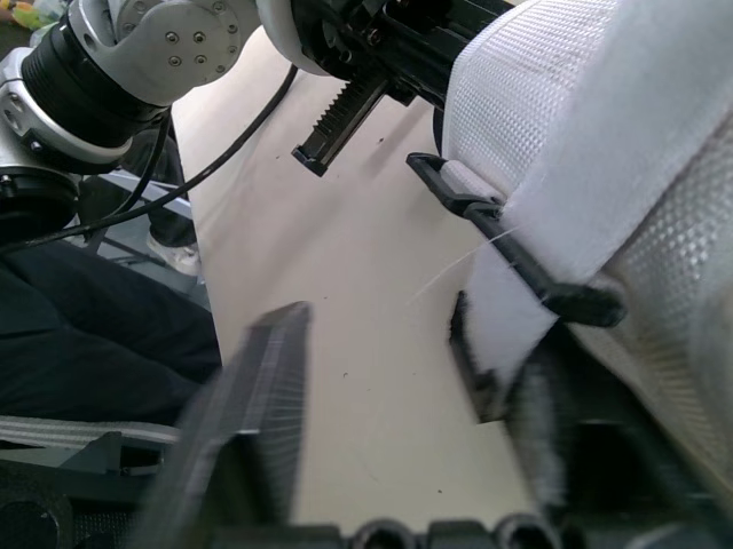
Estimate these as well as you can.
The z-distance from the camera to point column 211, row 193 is 30 centimeters.
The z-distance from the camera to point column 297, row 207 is 24 centimeters.
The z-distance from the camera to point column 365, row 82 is 16 centimeters.
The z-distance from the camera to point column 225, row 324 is 23 centimeters.
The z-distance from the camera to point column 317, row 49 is 16 centimeters.
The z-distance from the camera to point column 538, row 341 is 7 centimeters.
